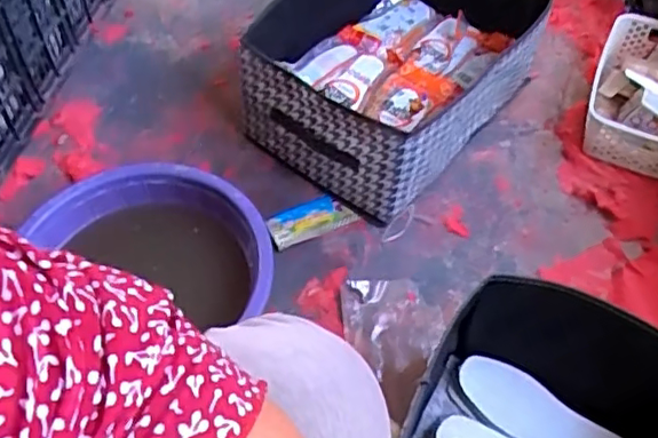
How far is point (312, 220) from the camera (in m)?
0.934
